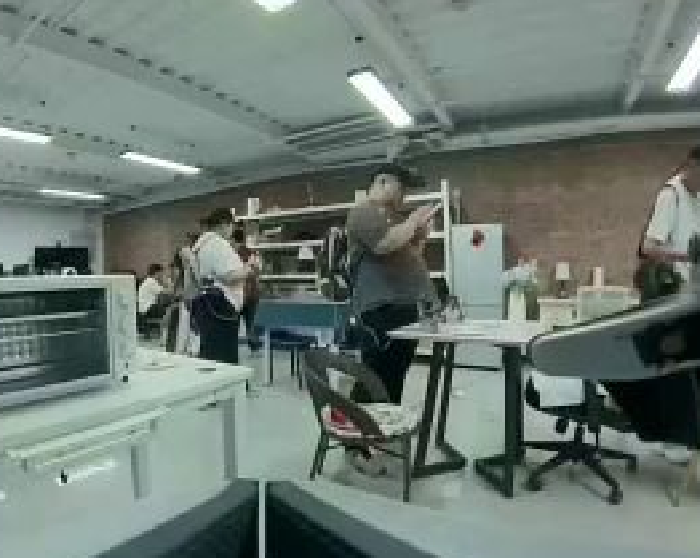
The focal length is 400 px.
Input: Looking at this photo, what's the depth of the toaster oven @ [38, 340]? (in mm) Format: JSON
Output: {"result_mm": 687}
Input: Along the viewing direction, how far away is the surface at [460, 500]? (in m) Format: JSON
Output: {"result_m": 1.770}
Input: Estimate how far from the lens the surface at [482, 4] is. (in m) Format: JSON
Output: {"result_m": 2.591}
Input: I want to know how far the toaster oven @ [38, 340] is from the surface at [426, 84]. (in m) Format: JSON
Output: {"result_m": 3.787}
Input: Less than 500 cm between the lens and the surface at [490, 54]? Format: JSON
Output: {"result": true}
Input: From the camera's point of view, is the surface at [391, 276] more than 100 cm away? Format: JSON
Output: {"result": true}
